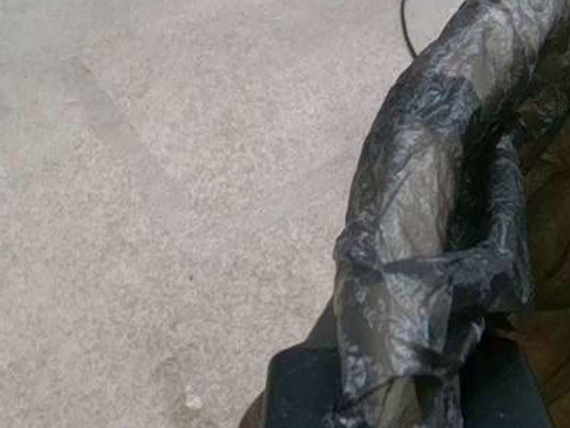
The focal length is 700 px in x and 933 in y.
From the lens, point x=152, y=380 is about 758mm away.
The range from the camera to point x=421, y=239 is 125mm.
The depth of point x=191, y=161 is 1014mm.
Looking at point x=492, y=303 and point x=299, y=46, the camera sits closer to point x=492, y=303.
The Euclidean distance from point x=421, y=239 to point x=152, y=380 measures 668mm.
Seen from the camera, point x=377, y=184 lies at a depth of 133mm.
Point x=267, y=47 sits 1204mm from the camera.
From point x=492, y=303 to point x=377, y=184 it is 28mm.
